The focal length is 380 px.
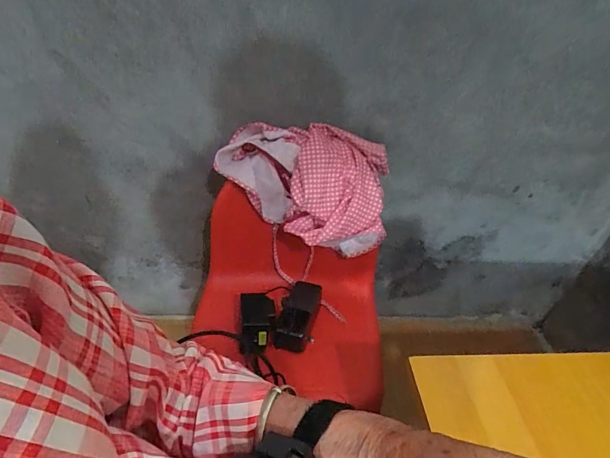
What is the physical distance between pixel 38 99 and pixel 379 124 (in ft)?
2.042

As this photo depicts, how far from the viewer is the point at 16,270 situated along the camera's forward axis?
0.171 m

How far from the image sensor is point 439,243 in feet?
3.021

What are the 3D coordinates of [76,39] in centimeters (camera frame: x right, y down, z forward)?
(-36.8, -30.5, 60.9)

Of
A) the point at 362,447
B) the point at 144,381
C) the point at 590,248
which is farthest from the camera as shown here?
the point at 590,248

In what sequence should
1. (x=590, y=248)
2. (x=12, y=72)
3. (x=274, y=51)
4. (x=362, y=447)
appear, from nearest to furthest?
1. (x=362, y=447)
2. (x=274, y=51)
3. (x=12, y=72)
4. (x=590, y=248)

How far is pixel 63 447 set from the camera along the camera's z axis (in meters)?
0.141

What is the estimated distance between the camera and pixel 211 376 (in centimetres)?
28.3

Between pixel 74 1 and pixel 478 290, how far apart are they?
3.499ft

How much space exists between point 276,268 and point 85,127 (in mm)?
448

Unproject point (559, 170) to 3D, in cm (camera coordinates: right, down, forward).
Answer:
(52.7, -12.2, 78.4)

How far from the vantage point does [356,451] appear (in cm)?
21.1

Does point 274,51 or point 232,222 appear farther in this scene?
point 232,222

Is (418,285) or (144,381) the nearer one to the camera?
(144,381)

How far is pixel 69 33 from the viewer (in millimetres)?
602

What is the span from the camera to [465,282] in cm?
100.6

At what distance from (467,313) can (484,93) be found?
65.1cm

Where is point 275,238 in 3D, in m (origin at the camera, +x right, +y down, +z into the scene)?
(-0.057, 0.019, 0.735)

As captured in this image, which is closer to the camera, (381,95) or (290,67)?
(290,67)

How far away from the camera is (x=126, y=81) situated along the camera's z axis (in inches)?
25.31

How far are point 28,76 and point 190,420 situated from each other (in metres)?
0.660

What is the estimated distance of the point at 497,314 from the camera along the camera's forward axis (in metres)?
1.078

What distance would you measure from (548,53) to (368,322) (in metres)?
0.559
